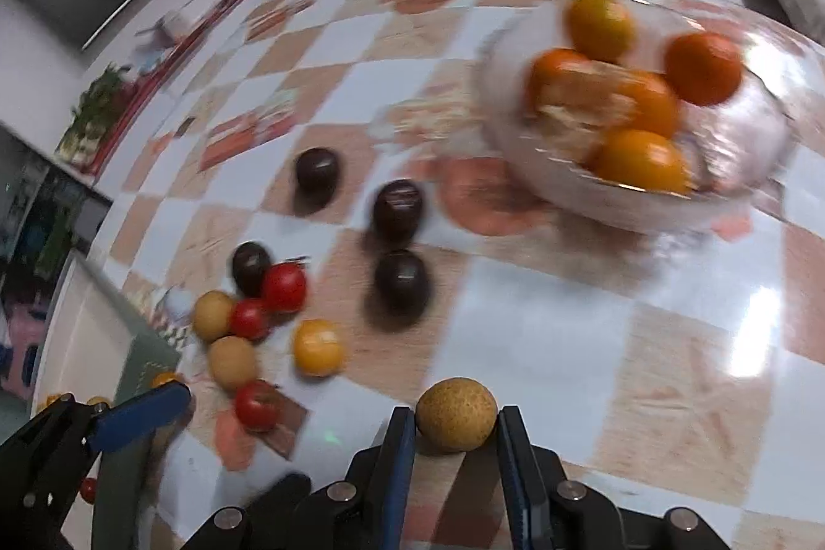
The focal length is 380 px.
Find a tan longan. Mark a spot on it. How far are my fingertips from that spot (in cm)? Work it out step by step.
Where the fingertips would meet: at (457, 429), depth ≈ 12.9 cm
Tan longan: at (456, 414), depth ≈ 11.3 cm
Ahead = object depth − fingertip depth = 11.3 − 12.9 = -1.6 cm
Right of the fingertips ≈ -0.1 cm
Down from the fingertips ≈ -0.9 cm
Straight-line distance = √(ahead² + right² + down²) = √((-1.6)² + (-0.1)² + (-0.9)²) = 1.8 cm
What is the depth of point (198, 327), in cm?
15.3
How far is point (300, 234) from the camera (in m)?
0.176
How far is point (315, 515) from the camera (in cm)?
7.0
